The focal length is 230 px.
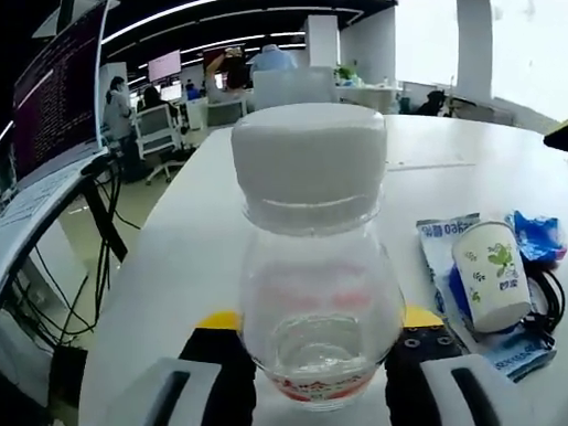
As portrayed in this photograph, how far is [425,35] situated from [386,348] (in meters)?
4.253

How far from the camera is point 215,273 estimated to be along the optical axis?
0.824 ft

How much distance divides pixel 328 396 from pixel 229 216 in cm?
29.7

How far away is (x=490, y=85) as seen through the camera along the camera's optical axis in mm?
1565

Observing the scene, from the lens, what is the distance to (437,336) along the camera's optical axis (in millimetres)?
62

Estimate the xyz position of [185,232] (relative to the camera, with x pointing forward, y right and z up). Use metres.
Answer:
(0.324, -0.146, -0.028)

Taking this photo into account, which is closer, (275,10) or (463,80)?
(463,80)

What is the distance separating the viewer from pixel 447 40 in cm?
198.7

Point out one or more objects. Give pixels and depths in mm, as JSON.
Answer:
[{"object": "white table", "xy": [456, 163], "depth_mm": 431}]

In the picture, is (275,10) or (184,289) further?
(275,10)

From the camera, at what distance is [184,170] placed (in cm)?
54.9

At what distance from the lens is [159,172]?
110.89 inches

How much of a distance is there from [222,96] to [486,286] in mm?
2210

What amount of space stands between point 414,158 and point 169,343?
0.560 meters

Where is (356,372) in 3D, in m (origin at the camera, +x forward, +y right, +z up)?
(0.060, 0.022, -0.052)

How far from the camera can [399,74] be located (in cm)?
337.2

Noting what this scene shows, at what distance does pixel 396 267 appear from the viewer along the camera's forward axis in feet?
0.733

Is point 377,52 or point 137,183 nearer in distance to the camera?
point 137,183
